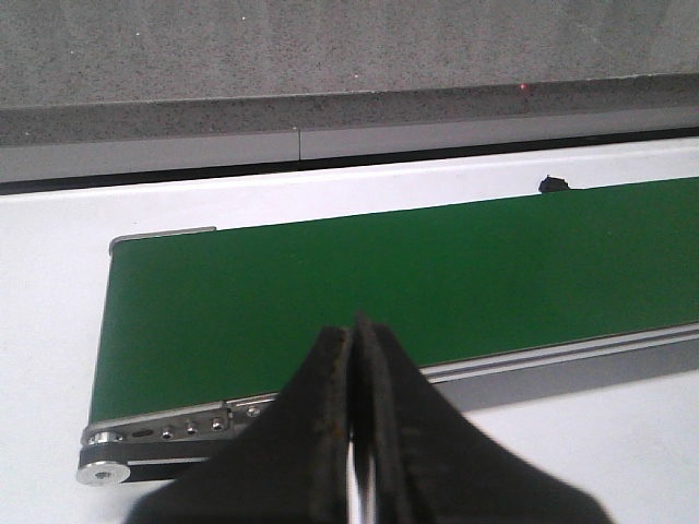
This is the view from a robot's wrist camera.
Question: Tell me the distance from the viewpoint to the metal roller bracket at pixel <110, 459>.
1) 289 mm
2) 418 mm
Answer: 1) 289 mm

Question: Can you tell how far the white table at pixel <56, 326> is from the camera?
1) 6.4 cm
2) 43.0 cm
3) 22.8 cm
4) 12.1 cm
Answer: 2) 43.0 cm

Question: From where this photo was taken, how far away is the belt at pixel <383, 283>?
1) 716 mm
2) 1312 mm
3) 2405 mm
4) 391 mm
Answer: 4) 391 mm

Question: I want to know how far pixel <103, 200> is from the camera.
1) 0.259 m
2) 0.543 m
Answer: 2) 0.543 m

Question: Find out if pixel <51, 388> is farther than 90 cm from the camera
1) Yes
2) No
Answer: 2) No

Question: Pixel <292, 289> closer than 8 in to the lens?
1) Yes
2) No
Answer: 2) No

